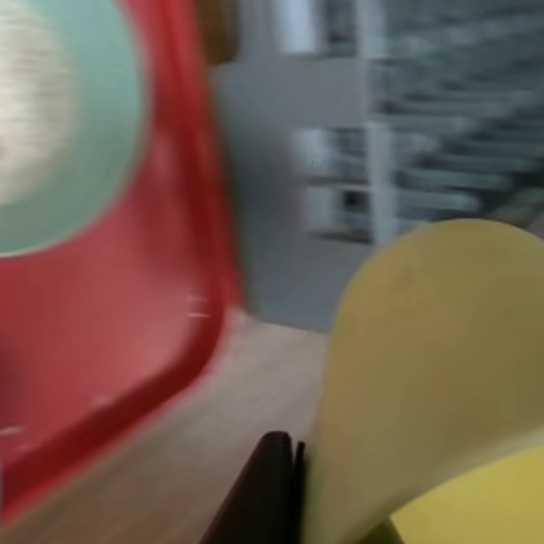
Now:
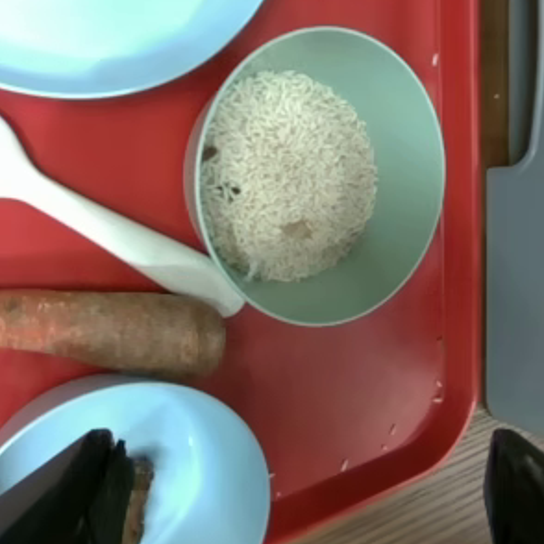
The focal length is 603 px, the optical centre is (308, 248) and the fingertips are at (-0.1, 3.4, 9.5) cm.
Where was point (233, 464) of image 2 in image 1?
out of view
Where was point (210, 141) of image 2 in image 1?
out of view
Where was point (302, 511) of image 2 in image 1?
[55, 460]
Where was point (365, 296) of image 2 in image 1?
[73, 217]
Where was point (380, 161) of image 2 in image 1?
[70, 64]
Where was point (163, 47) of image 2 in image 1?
out of view
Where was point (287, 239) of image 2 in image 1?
out of view
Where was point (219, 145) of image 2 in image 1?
out of view
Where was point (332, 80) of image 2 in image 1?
out of view
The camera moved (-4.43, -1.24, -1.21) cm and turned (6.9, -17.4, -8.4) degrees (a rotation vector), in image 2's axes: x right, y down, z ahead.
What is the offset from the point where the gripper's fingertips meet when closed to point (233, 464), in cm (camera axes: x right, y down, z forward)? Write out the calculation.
In image 1: out of view, so can't triangulate
Depth ≈ 25.9 cm
Right of the camera = (x − centre x) × depth / focal length = (233 − 308) × 25.9 / 603 = -3.2 cm
Down from the camera = (y − centre y) × depth / focal length = (464 − 248) × 25.9 / 603 = 9.3 cm
Offset = (right, down, depth) − fingertips = (-3.2, 9.3, 25.9) − (-0.1, 3.4, 9.5) = (-3.1, 5.9, 16.4) cm
Is that point where the fingertips would close? no
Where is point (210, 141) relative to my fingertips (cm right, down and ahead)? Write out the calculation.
In image 1: out of view, so can't triangulate
Depth ≈ 24.8 cm
Right of the camera = (x − centre x) × depth / focal length = (210 − 308) × 24.8 / 603 = -4.0 cm
Down from the camera = (y − centre y) × depth / focal length = (141 − 248) × 24.8 / 603 = -4.4 cm
Offset = (right, down, depth) − fingertips = (-4.0, -4.4, 24.8) − (-0.1, 3.4, 9.5) = (-3.9, -7.8, 15.3) cm
Is that point where the fingertips would close? no
